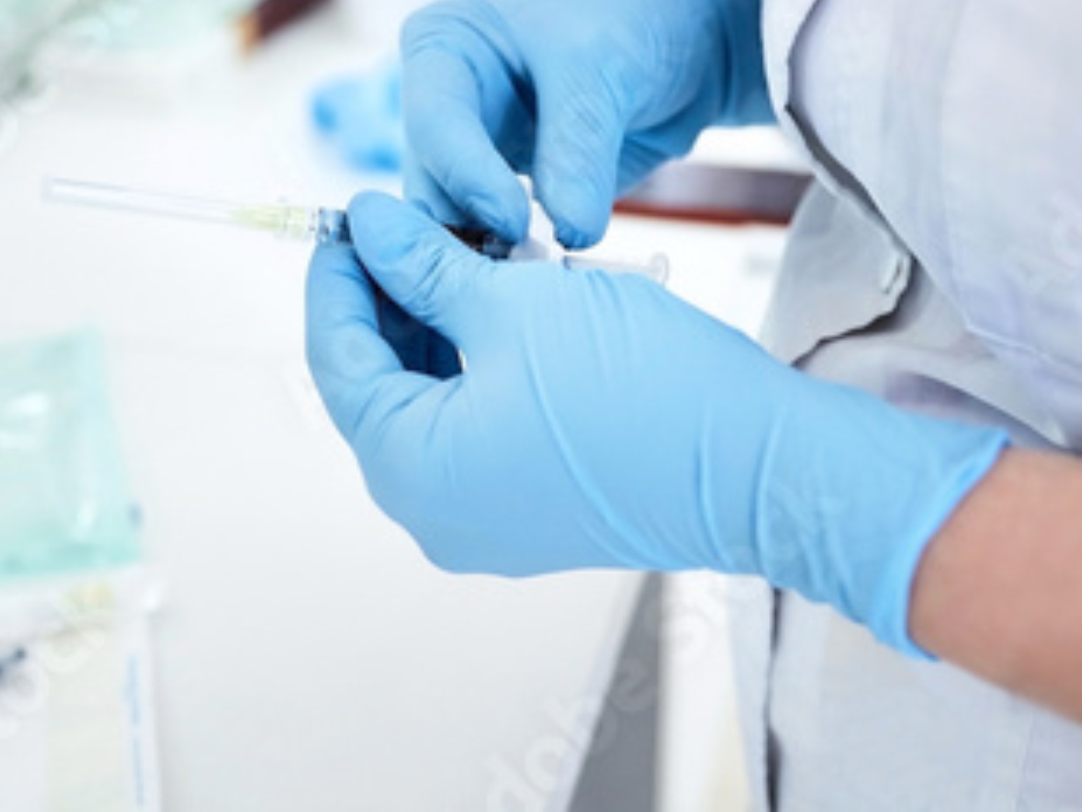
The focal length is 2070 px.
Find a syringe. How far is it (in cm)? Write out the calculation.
Location: (316, 222)
Opposite edges: (43, 187), (667, 271)
Size in pixels = sqrt((667 - 43)^2 + (271 - 187)^2) = 630 px
Physical size: about 17.6 cm
Distance from the camera = focal length * physical size / size in pixels = 2070 * 17.6 / 630 = 57.8 cm
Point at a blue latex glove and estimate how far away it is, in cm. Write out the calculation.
Location: (618, 425)
Opposite edges: (309, 327), (933, 530)
Size in pixels = sqrt((933 - 309)^2 + (530 - 327)^2) = 656 px
Physical size: about 16.5 cm
Distance from the camera = focal length * physical size / size in pixels = 2070 * 16.5 / 656 = 52.1 cm
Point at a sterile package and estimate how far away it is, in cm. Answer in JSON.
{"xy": [5, 470], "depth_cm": 66.3}
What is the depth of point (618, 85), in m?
0.65
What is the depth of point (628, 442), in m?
0.52
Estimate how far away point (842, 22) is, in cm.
55.4
